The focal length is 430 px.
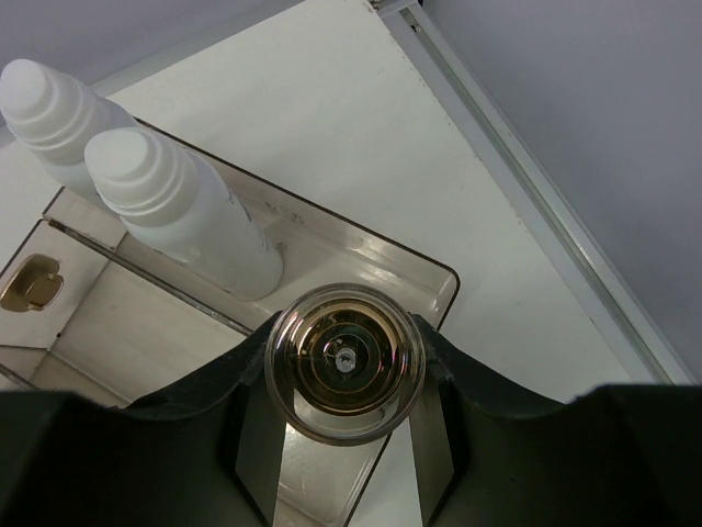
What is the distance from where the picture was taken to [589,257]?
296 millimetres

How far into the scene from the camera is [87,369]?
0.922 feet

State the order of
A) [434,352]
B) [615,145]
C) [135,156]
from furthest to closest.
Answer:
[615,145] > [135,156] > [434,352]

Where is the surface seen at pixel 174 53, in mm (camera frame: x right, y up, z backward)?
(-147, 178, -366)

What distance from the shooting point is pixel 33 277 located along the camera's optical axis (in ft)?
0.833

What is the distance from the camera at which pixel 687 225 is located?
0.807 feet

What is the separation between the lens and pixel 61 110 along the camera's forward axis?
0.157m

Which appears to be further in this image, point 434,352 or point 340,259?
point 340,259

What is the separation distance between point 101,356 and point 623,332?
344 mm

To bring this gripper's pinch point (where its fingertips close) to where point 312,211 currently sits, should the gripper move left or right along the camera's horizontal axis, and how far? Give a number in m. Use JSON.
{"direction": "left", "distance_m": 0.020}

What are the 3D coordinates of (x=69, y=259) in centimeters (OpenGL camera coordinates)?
(-17.5, 0.1, -27.0)

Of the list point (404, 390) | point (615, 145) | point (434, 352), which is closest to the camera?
point (404, 390)

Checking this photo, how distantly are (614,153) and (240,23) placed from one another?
309mm

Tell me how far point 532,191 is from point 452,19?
6.38 inches

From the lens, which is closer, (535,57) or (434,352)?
(434,352)

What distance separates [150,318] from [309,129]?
174mm

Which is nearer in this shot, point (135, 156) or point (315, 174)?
point (135, 156)

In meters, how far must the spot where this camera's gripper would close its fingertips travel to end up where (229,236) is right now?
0.077

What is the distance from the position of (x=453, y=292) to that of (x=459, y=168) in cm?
12.0

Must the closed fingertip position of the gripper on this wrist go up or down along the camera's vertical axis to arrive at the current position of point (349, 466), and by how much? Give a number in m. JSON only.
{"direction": "down", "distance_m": 0.100}

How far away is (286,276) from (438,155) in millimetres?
136

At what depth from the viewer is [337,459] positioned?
0.839 feet

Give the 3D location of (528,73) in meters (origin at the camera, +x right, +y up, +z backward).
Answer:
(0.130, 0.136, -0.308)

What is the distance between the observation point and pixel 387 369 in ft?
0.315

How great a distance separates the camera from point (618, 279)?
29.2 cm

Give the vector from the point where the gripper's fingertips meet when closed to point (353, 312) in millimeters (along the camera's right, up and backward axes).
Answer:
(2, 9, 46)

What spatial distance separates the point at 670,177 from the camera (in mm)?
241
